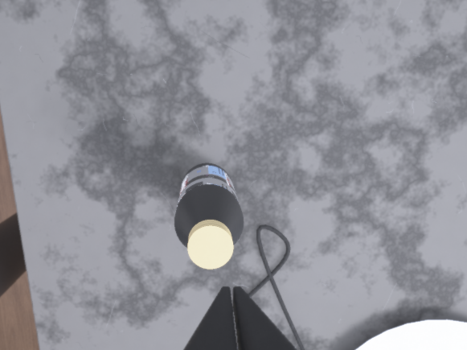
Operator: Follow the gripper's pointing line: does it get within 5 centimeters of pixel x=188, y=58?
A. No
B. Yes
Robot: A
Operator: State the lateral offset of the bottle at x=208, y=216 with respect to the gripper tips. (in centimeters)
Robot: Left: 0.8 centimeters
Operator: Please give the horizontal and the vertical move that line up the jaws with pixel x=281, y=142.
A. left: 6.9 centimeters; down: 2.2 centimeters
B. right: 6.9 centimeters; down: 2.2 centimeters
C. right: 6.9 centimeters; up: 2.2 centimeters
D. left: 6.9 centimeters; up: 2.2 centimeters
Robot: C
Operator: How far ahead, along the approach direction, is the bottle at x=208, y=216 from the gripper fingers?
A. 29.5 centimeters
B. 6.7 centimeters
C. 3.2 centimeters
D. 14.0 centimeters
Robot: D
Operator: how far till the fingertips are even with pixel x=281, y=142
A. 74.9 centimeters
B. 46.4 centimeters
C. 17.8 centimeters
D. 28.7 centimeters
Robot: D
